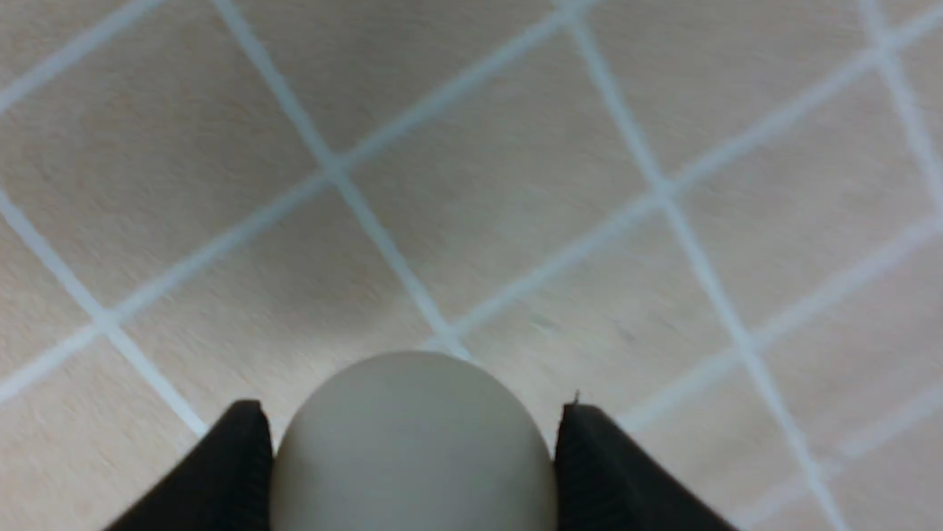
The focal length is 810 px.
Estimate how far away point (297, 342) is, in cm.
14.8
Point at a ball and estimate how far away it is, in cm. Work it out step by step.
Pixel: (414, 491)
Opposite edges: (275, 464), (551, 464)
Apparent size = 551 - 275 = 276 px
Physical size ≈ 3.7 cm
Depth = focal length · physical size / apparent size = 810 · 3.7 / 276 = 10.9 cm
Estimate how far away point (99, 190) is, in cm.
13.5
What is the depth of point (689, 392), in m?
0.17
